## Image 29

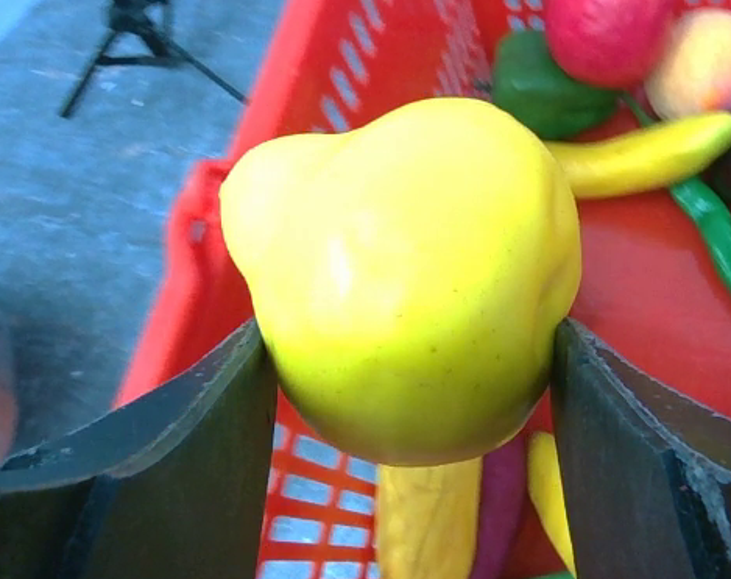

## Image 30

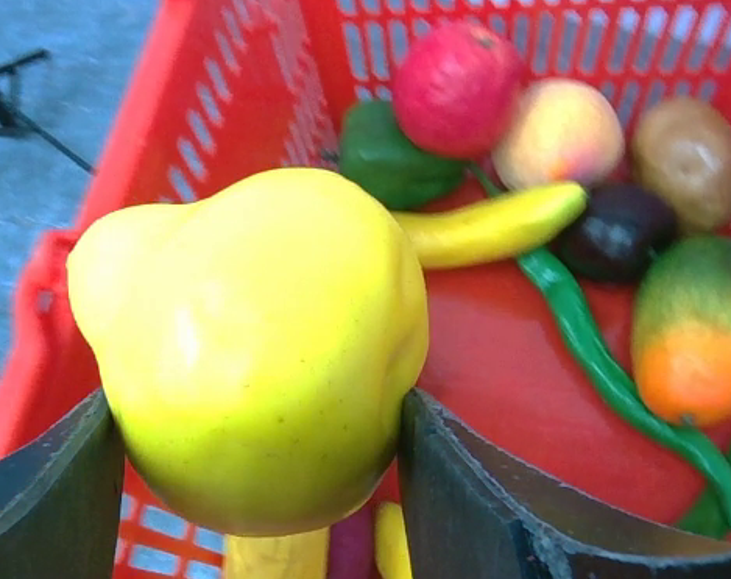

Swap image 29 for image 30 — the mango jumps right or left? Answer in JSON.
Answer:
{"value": "left"}
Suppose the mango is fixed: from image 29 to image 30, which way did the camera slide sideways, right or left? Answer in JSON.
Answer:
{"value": "right"}
